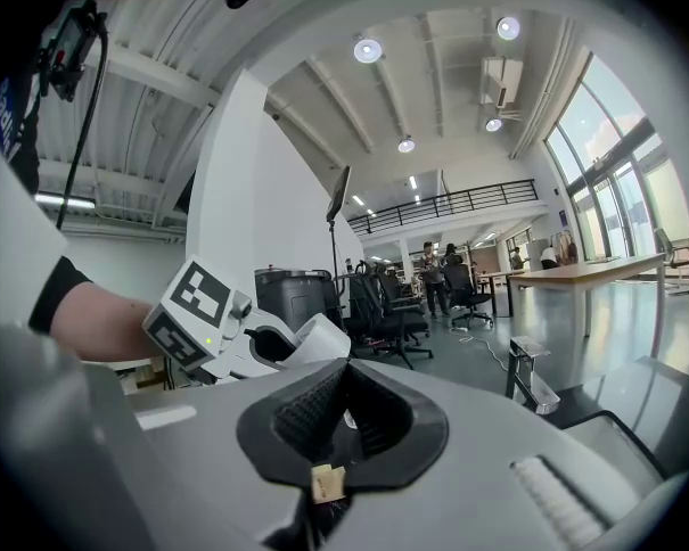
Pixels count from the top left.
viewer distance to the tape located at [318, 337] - 0.7 feet.
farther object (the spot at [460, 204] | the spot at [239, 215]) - The spot at [460, 204].
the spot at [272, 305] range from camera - 3.4 feet.
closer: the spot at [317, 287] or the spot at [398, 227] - The spot at [317, 287].
